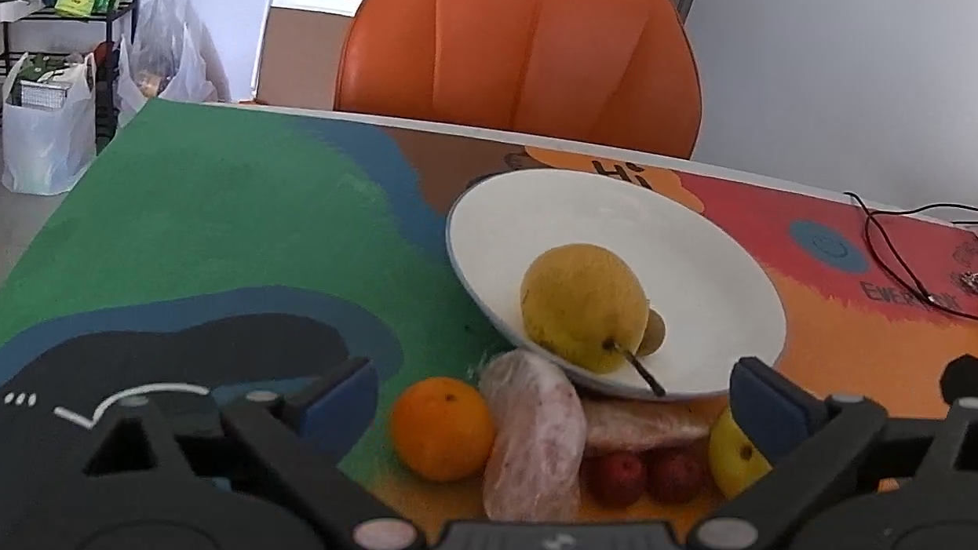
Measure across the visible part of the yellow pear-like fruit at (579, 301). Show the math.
Real size ≈ 6.1 cm
Edges: (525, 274), (643, 333)
Size in pixels = √((643 - 525)² + (333 - 274)²) = 132 px
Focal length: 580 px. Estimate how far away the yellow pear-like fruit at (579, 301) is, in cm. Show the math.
Distance from the camera = focal length × real size / size in pixels = 580 × 6.1 / 132 = 26.8 cm
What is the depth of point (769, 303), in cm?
34.0
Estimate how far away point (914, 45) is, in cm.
102.1
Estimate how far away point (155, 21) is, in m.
1.30
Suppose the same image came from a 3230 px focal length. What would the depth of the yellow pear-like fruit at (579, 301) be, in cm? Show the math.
Distance from the camera = focal length × real size / size in pixels = 3230 × 6.1 / 132 = 149.3 cm
